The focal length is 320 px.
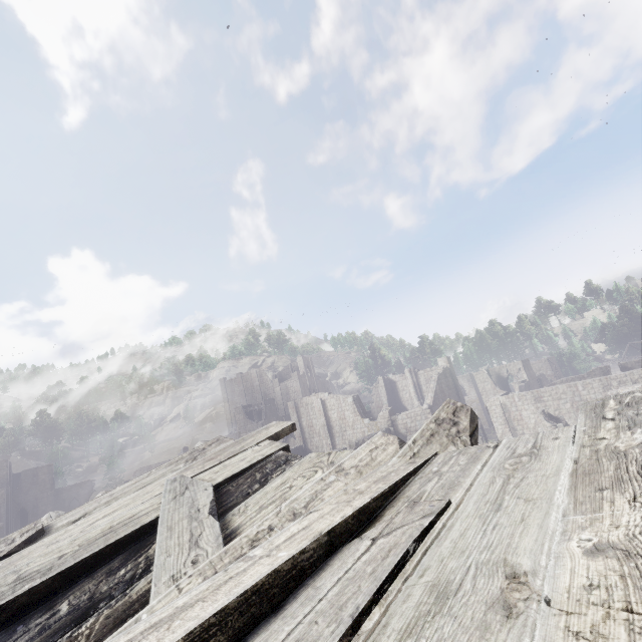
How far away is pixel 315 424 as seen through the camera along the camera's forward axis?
4300cm

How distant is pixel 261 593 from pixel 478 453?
1.94 meters

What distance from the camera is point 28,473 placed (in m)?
55.4

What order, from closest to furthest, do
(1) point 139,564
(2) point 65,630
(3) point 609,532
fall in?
(3) point 609,532 → (2) point 65,630 → (1) point 139,564

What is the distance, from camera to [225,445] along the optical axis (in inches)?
209

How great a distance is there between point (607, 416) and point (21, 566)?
204 inches

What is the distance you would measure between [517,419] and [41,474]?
7443 centimetres

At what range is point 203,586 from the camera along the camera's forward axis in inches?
72.6

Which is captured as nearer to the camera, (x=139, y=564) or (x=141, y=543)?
(x=139, y=564)

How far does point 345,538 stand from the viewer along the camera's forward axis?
2057 mm

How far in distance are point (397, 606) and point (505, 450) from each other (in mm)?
1645

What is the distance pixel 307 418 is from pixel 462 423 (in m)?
42.6

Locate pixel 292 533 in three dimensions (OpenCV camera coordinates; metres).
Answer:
(-0.20, 1.47, 2.22)

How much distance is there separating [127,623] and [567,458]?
9.86 ft

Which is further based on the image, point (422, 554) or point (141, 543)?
point (141, 543)

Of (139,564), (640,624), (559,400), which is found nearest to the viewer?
(640,624)

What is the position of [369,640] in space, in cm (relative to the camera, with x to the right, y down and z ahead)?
(18, 116, 116)

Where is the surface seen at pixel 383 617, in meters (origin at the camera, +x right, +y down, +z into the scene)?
(0.24, 1.15, 1.25)

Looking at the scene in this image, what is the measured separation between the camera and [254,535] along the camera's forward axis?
277 centimetres

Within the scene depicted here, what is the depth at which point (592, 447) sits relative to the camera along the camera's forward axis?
1.92 metres

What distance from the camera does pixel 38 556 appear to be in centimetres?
316

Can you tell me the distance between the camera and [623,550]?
3.49 feet

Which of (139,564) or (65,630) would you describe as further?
(139,564)
